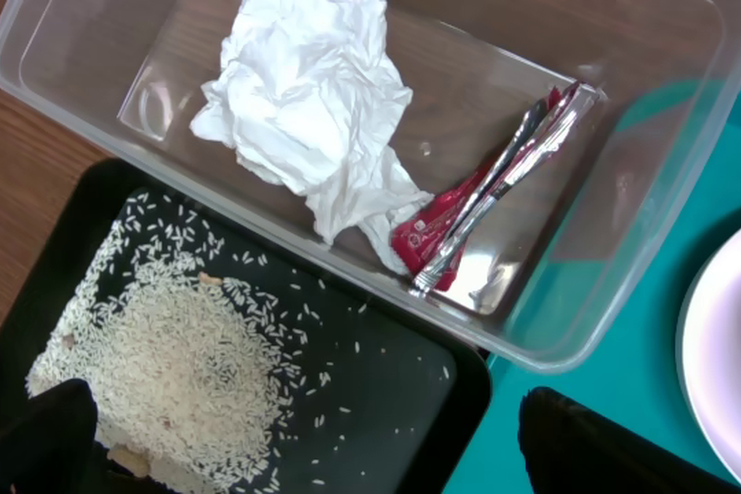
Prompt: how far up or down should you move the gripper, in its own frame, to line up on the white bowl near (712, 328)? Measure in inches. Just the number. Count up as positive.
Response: -3.0

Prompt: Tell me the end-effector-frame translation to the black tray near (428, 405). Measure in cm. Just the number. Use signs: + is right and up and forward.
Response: 7.4, -13.7, 13.5

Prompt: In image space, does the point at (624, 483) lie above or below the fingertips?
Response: below

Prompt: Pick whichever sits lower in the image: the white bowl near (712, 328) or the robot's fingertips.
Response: the robot's fingertips

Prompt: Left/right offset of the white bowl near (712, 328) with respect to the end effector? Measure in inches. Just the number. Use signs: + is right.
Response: 8.8

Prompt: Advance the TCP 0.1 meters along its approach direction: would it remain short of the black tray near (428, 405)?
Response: yes

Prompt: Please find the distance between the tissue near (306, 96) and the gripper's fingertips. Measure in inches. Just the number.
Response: 8.4

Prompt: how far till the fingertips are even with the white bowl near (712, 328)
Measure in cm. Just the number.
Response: 13.0

